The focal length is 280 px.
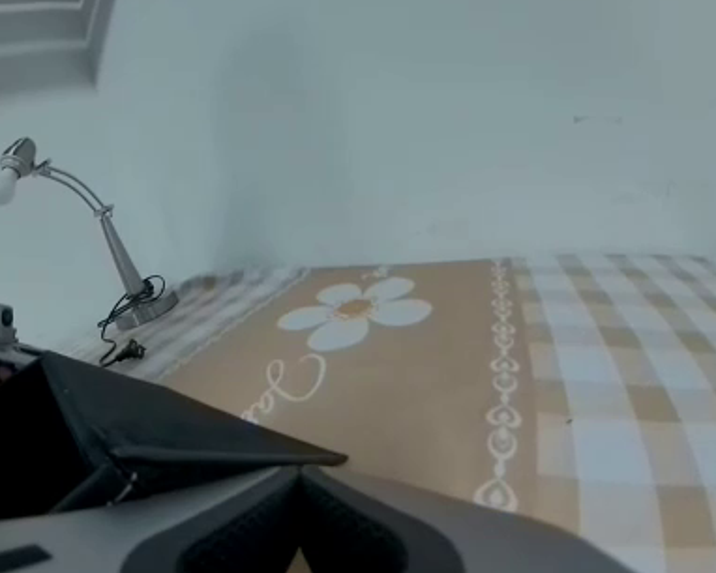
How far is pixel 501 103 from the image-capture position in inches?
13.44

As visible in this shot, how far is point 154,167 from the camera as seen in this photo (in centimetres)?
58.9

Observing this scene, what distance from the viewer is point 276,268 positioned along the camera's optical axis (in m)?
0.55

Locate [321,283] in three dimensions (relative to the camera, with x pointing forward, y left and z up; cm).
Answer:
(44.3, 5.7, 0.5)

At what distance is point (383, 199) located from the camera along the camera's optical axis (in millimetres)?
447

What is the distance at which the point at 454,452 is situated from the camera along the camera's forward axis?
0.13 metres

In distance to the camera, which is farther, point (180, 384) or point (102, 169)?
point (102, 169)

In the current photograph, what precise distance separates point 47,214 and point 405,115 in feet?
2.79

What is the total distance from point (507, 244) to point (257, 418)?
1.313 feet

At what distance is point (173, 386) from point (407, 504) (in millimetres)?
257

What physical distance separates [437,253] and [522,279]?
5.98 inches

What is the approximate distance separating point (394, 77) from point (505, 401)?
16.69 inches

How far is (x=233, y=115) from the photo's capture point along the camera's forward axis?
47.1 centimetres

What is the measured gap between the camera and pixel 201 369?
25.1cm

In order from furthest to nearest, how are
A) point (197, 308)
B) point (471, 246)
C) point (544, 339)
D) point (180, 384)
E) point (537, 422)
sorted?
1. point (197, 308)
2. point (471, 246)
3. point (180, 384)
4. point (544, 339)
5. point (537, 422)

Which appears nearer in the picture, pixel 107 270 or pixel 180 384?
pixel 180 384

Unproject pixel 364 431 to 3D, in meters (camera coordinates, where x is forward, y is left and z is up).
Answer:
(0.154, -0.006, -0.085)

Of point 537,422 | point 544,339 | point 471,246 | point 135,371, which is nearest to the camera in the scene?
point 537,422

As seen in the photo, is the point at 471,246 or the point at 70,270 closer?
the point at 471,246

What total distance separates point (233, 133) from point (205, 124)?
0.08m

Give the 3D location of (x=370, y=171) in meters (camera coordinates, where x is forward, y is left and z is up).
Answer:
(0.437, -0.022, 0.179)

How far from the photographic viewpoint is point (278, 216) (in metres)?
0.52

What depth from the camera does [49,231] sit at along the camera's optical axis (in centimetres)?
46.2
